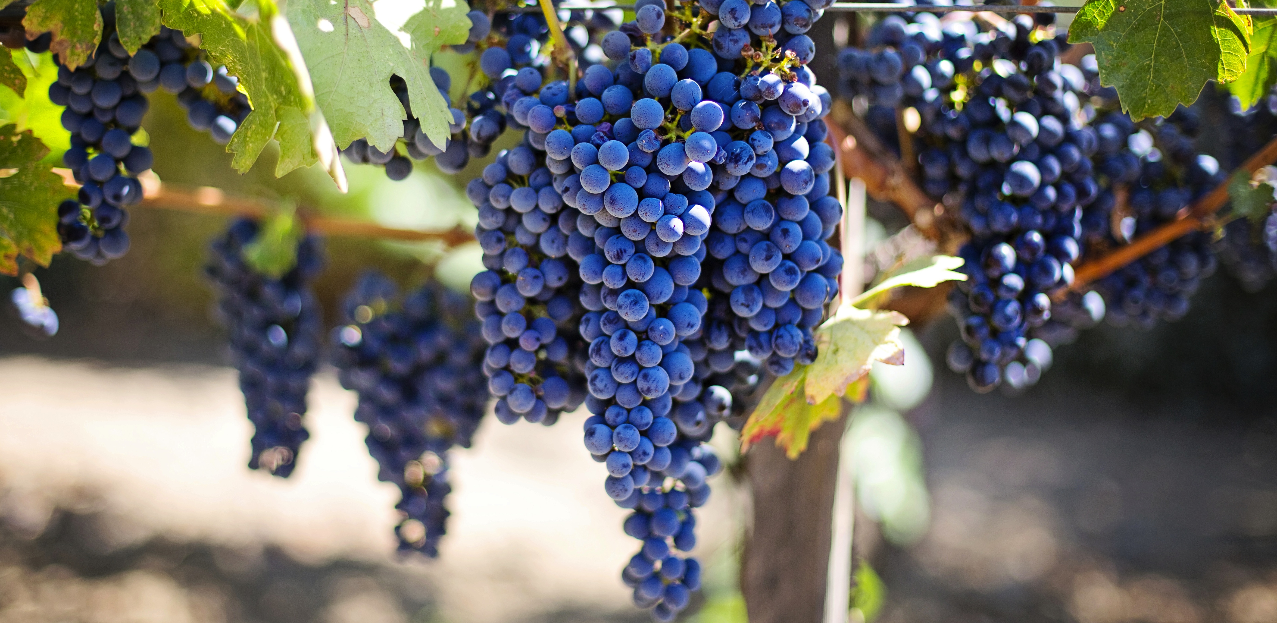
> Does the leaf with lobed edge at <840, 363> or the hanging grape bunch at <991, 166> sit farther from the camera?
The hanging grape bunch.
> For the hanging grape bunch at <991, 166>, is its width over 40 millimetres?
Yes.
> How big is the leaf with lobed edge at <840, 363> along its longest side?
110 millimetres.
